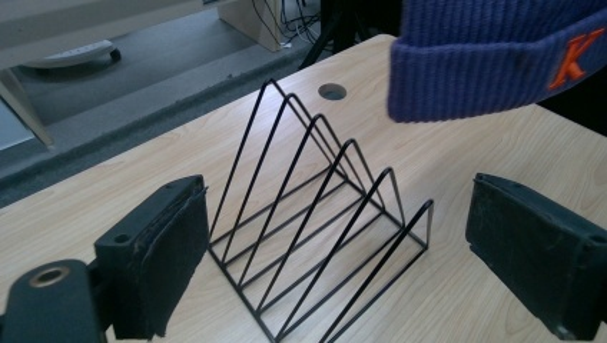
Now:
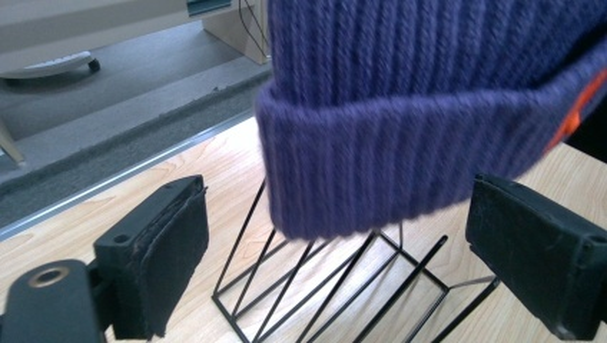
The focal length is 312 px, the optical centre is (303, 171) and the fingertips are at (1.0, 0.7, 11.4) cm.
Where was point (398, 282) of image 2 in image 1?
[381, 240]
